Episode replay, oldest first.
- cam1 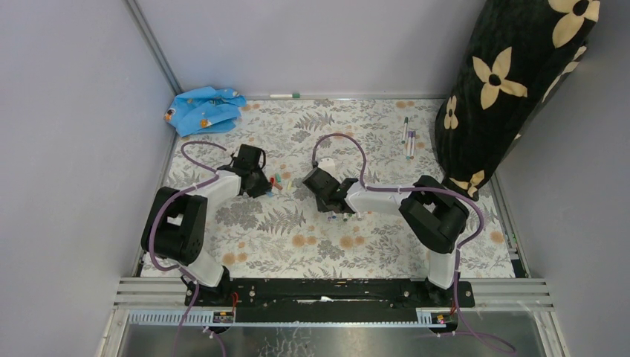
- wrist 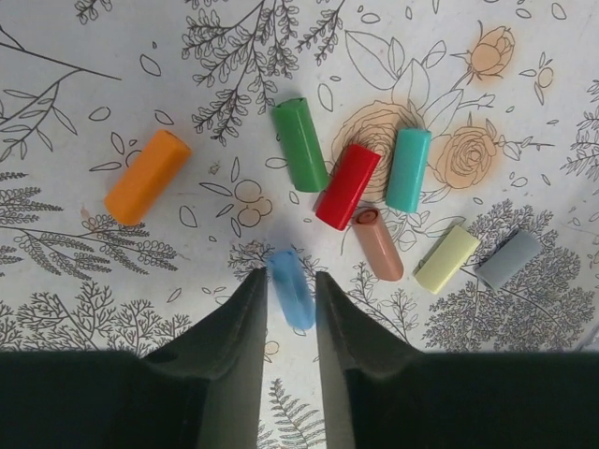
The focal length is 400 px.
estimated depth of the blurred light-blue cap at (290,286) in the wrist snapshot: 148 mm.
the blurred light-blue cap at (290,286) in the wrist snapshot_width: 12 mm.
